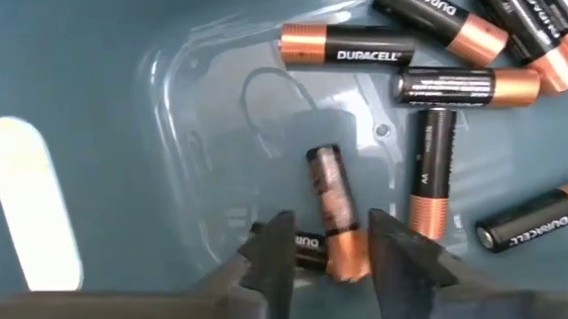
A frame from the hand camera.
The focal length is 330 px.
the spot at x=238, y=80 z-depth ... 0.133 m
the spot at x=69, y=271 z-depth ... 0.082 m
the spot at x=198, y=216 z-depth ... 0.138 m
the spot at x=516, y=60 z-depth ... 0.120 m
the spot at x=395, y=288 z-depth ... 0.078 m
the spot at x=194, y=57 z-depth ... 0.134 m
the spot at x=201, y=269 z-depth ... 0.135 m
